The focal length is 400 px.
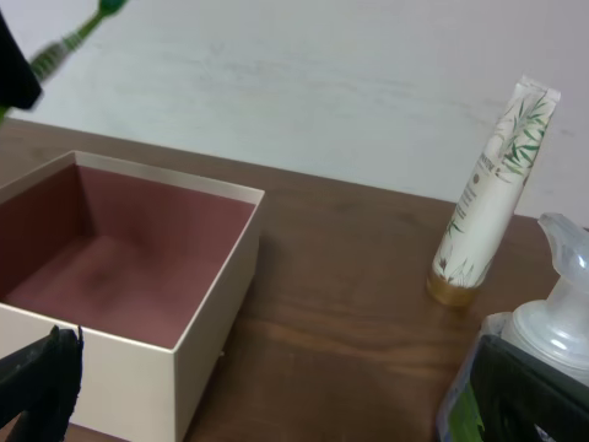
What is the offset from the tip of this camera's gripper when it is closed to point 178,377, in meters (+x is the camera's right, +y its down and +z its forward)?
(-0.057, 0.048, 0.113)

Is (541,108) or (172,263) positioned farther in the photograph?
(172,263)

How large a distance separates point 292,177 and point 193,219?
0.25 metres

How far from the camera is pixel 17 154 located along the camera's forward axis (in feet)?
1.76

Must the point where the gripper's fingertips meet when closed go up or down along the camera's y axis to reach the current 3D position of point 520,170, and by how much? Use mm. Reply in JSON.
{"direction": "up", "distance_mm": 74}

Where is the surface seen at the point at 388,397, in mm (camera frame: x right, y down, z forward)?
(68, 128, 292)

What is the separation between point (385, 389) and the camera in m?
0.30

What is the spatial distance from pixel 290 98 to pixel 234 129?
0.10 metres

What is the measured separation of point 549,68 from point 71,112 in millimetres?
681

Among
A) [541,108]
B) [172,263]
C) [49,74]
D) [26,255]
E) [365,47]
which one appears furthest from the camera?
[365,47]

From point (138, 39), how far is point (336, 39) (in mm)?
280

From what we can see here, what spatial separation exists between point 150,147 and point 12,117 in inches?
10.16

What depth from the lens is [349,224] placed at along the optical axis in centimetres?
50.1

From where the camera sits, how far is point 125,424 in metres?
0.23

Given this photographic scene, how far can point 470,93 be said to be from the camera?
1.714 ft

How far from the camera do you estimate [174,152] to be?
0.61m

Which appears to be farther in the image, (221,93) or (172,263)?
(221,93)

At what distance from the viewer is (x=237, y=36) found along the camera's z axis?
0.53 m

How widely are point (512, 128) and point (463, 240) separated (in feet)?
0.33

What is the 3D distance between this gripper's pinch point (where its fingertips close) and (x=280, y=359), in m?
0.22

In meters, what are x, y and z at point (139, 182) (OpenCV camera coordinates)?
(-0.144, -0.036, 0.362)

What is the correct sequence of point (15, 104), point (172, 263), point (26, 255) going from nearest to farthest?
point (15, 104)
point (26, 255)
point (172, 263)

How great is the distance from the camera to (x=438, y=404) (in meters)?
0.29

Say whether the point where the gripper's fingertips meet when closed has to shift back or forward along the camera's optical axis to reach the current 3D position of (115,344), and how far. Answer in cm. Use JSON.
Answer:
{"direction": "forward", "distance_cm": 10.0}

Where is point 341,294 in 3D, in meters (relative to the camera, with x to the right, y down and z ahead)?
(0.045, 0.070, 0.384)

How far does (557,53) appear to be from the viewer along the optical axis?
0.49m

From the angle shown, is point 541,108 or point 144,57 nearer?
point 541,108
